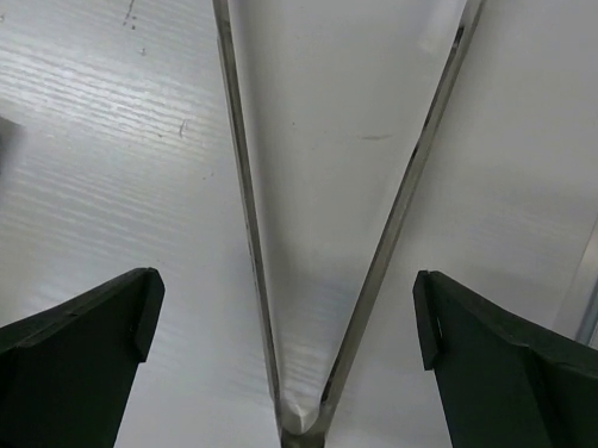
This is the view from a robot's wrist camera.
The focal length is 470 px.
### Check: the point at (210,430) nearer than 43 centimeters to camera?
Yes

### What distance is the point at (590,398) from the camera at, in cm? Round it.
Estimated at 6 centimeters.

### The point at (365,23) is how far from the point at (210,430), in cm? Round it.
Roughly 21 centimeters.

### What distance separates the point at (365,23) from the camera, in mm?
205 millimeters from the camera.

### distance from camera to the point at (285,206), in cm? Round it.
22 centimeters or so.

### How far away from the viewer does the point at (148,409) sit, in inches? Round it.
That's 9 inches.

